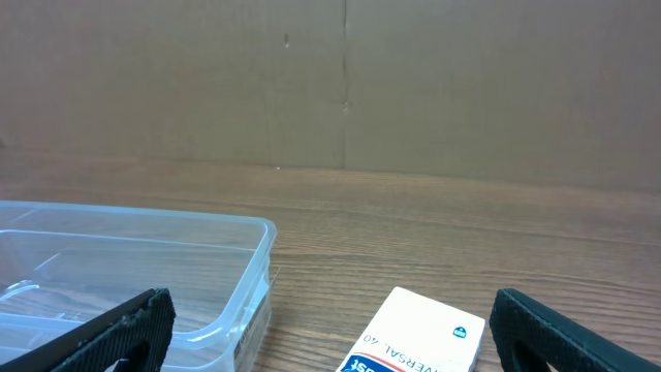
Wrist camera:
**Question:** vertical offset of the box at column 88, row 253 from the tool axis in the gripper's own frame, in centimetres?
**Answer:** Down: 14.0 centimetres.

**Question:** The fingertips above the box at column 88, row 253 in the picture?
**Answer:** No.

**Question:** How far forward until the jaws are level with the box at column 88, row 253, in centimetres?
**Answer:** 21.4 centimetres.

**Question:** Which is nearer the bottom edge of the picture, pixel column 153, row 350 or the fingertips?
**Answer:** Pixel column 153, row 350.

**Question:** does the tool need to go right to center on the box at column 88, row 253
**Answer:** no

